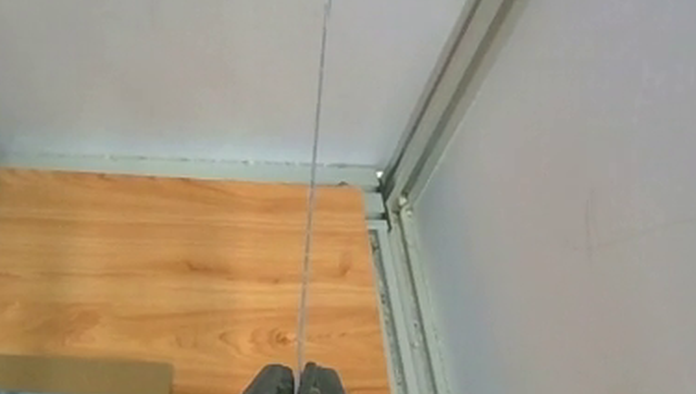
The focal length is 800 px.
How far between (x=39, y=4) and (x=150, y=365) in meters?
0.27

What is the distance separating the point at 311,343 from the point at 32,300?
0.22 meters

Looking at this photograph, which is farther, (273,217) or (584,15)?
(273,217)

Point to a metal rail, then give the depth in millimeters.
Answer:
[415, 352], 666 millimeters

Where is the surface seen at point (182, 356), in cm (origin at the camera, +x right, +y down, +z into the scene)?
(-12.6, 12.1, 58.9)

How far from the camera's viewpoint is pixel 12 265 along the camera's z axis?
0.60 meters

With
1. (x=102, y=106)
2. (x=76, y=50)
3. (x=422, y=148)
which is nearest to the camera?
(x=76, y=50)

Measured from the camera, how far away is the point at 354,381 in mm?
614

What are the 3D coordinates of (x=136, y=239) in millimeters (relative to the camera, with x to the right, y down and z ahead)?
(-172, 35, 638)

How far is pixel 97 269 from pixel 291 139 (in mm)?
206

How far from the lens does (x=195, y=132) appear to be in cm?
68.5

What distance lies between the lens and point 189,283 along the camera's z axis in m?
0.63

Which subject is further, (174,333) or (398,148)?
(398,148)

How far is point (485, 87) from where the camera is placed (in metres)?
0.63

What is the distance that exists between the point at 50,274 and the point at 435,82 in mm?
344

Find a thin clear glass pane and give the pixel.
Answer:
(310,222)

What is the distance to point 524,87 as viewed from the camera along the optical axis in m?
0.58

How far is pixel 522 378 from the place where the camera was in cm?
55.5

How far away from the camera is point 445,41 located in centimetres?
64.7
